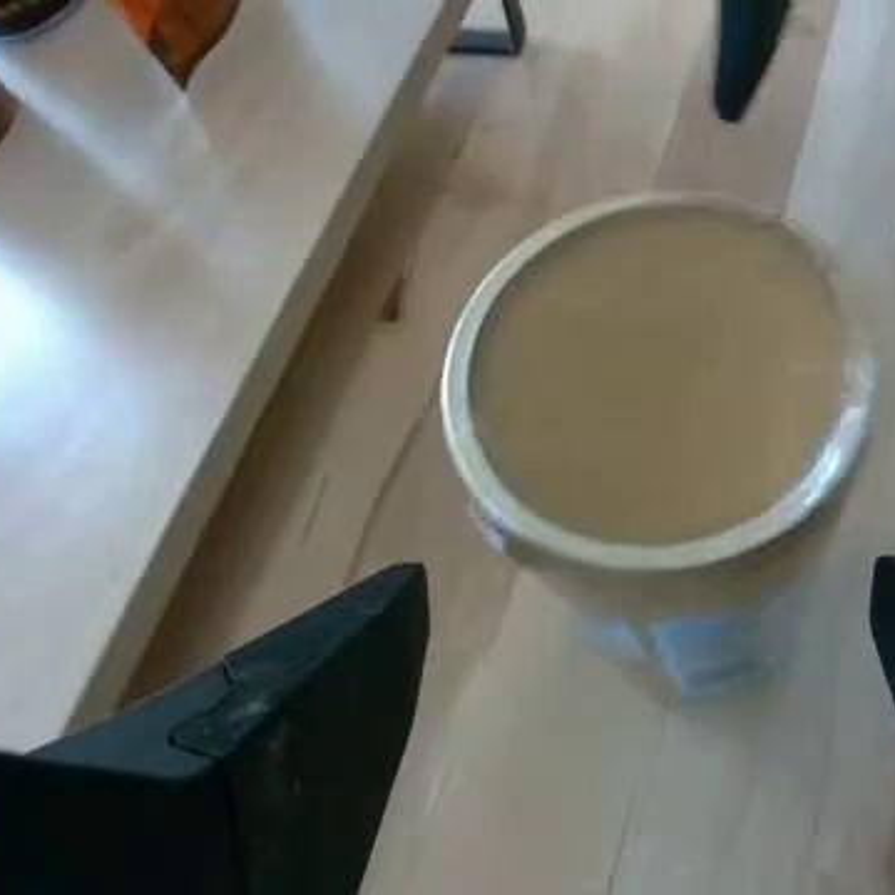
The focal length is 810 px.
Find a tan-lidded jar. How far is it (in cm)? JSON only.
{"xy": [657, 376], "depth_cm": 11.4}
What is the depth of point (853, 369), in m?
0.106
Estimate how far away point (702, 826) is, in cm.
18.7
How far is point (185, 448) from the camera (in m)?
0.201
